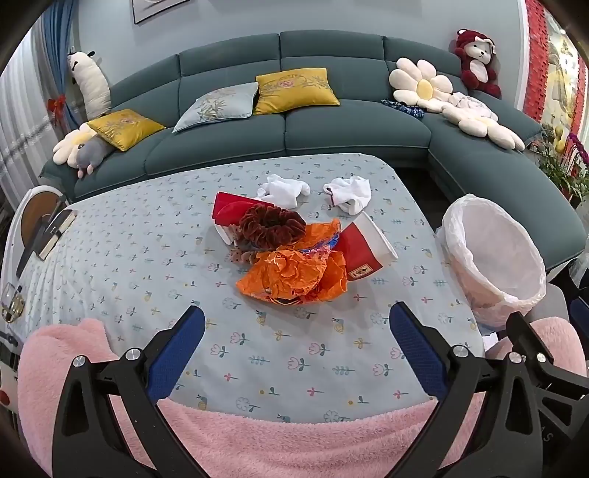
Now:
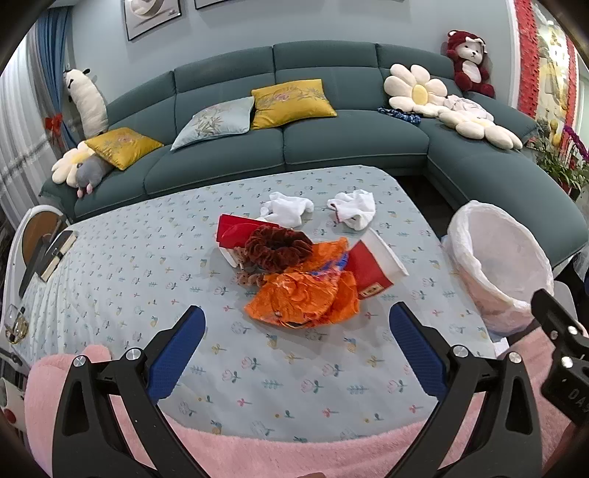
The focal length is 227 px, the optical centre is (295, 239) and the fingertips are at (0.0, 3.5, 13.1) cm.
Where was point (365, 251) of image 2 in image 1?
[357, 234]
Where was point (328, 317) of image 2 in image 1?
[317, 295]
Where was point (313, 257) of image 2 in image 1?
[305, 237]
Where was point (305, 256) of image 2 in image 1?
[298, 235]
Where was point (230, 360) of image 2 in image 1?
[219, 334]
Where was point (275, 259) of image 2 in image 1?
[268, 236]
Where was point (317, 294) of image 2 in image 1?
[306, 271]
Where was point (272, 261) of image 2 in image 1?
[265, 239]
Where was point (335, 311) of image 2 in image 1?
[324, 289]
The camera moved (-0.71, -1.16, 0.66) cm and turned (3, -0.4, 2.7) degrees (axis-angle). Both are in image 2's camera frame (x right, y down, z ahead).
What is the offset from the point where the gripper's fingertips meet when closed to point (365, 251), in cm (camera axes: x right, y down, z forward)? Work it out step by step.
In image 1: (357, 234)
Lens distortion: small
Without the rotation = (357, 234) rotated by (-3, 0.4, -2.7) degrees = (359, 243)
Shift in y = 243 - 251 = -8 px, too small to triangulate
Depth: about 26.9 cm
Right of the camera: about 8.6 cm
Down from the camera: about 1.5 cm
Offset = (right, down, depth) - fingertips = (8.6, 1.5, 26.9) - (0.0, 3.5, 13.1) = (8.6, -2.0, 13.8) cm
Between the fingers? no
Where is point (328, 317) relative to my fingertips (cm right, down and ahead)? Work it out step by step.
In image 1: (317, 295)
Lens distortion: too large to triangulate
Depth: about 23.0 cm
Right of the camera: about 3.6 cm
Down from the camera: about 8.4 cm
Offset = (right, down, depth) - fingertips = (3.6, 8.4, 23.0) - (0.0, 3.5, 13.1) = (3.6, 4.9, 9.9) cm
Between the fingers? no
